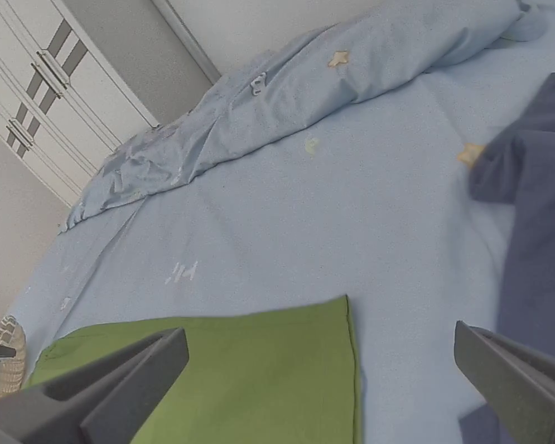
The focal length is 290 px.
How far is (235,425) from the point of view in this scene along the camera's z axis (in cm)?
17.5

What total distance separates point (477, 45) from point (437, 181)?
229 mm

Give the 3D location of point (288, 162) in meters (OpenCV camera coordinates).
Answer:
(0.013, -0.078, 0.375)

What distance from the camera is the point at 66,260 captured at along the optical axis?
2.469 feet

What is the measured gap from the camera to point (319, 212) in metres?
0.27

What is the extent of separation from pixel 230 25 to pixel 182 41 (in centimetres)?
30.4

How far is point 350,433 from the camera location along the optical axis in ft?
0.45

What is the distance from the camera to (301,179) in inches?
12.96

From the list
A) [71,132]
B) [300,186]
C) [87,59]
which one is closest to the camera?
[300,186]

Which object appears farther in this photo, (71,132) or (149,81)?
(71,132)

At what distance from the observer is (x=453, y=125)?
0.24 m

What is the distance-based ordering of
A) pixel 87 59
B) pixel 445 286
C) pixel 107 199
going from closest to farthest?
pixel 445 286, pixel 107 199, pixel 87 59

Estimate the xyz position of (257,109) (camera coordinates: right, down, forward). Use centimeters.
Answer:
(-3.6, -18.7, 46.0)

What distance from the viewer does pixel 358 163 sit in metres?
0.29

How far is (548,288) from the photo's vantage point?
0.11 meters

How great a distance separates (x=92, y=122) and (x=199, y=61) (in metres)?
0.67

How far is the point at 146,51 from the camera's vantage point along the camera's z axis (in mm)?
1201

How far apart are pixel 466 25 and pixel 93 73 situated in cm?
142.6

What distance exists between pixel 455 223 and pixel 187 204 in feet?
1.32

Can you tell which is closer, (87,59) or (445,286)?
(445,286)

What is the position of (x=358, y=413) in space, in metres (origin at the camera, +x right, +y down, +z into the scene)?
(0.042, 0.108, 0.143)

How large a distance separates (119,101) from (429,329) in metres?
1.46

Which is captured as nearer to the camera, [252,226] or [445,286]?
[445,286]
